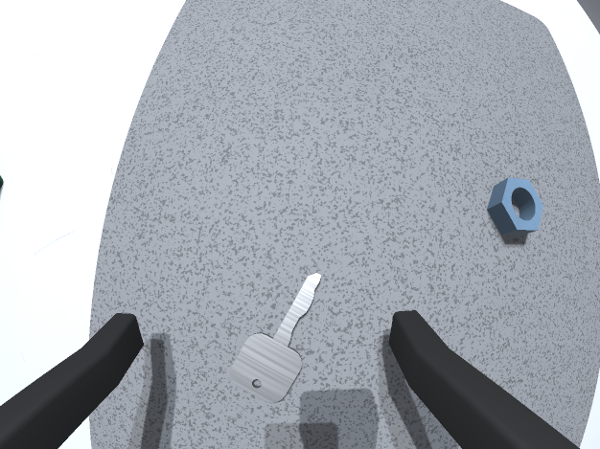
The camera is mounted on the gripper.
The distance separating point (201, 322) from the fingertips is four centimetres.
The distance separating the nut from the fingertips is fourteen centimetres.
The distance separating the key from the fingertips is two centimetres.
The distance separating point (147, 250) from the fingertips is seven centimetres.
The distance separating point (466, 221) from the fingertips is eleven centimetres.
